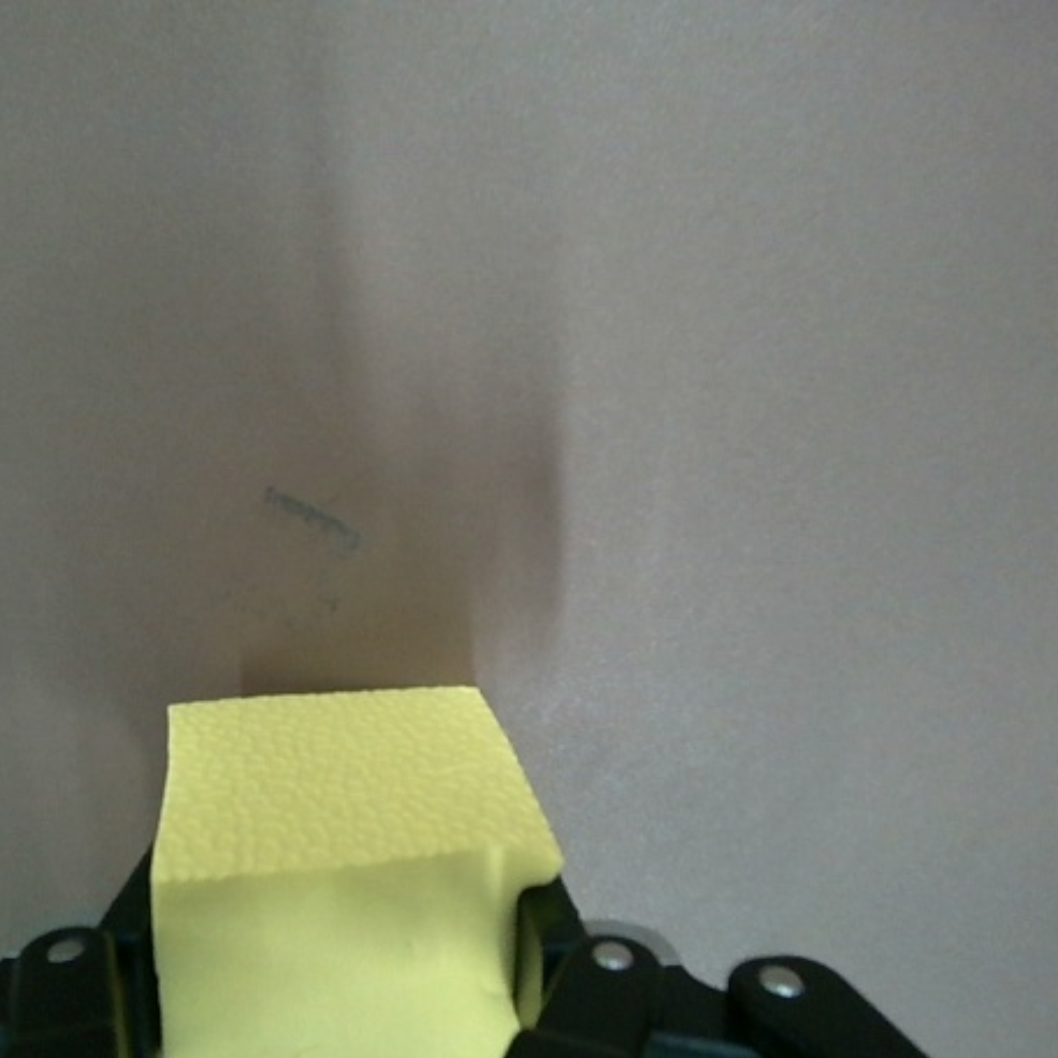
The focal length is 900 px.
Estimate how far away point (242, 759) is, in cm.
14.4
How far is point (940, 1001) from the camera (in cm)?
20.3
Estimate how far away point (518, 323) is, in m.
0.162
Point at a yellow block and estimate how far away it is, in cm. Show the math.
Position in the image: (351, 841)
Edges: (154, 900), (513, 900)
Size in pixels = 513 - 154 = 359 px
Physical size ≈ 4.9 cm
Depth = focal length · physical size / size in pixels = 900 · 4.9 / 359 = 12.3 cm
